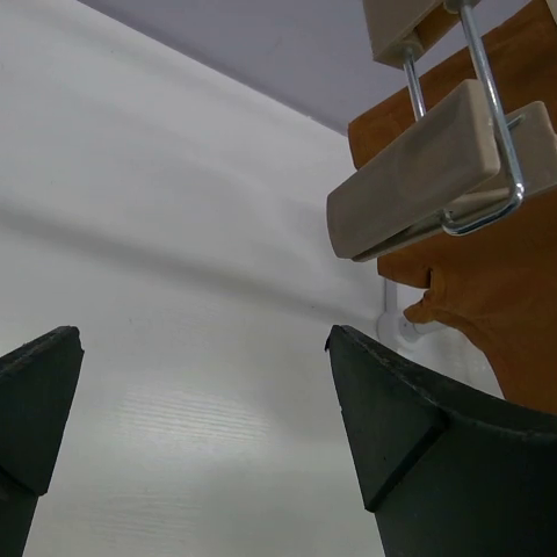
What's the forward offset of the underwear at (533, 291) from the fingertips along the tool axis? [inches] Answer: approx. 5.8 inches
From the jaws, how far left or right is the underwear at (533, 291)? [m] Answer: right: 0.265 metres
